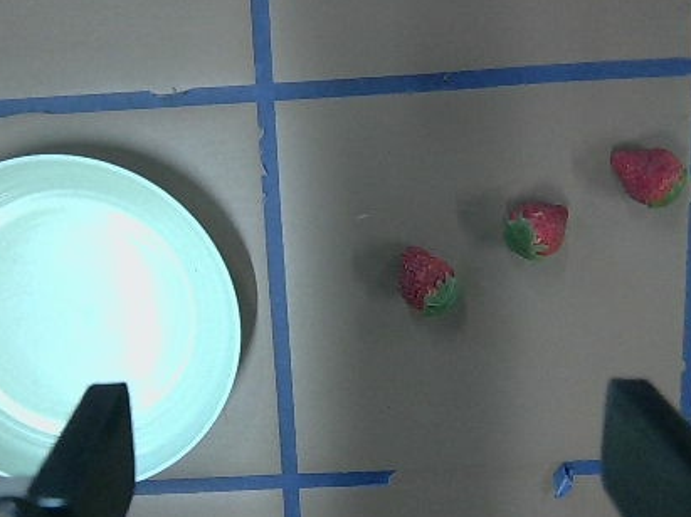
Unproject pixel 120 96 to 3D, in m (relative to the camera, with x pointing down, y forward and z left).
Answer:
(-0.089, 0.424, 0.124)

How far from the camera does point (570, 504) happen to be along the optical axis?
48.5 cm

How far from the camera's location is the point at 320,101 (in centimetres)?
42.7

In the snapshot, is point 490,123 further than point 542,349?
No

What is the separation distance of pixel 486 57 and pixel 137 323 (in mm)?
245

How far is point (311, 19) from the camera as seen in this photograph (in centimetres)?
41.7

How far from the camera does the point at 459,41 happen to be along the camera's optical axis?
421mm

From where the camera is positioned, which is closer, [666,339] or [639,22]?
[639,22]

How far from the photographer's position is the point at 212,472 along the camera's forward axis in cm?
47.9

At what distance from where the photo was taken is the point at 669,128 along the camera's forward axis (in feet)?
1.43

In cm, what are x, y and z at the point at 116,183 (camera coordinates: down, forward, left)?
(-4.0, 41.9, 12.4)

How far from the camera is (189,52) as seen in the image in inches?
16.51

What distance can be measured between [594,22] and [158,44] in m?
0.23

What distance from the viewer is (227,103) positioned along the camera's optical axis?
0.43 metres

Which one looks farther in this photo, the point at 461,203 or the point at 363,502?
the point at 363,502

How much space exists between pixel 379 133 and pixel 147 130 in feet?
0.42

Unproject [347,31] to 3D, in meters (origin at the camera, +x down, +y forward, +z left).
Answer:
(-0.123, 0.419, -0.001)

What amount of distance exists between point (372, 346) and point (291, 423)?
2.67 inches

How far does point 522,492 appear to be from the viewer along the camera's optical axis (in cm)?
48.3

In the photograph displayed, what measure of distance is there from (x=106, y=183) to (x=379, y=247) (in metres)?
0.15

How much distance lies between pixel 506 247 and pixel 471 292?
0.107 feet
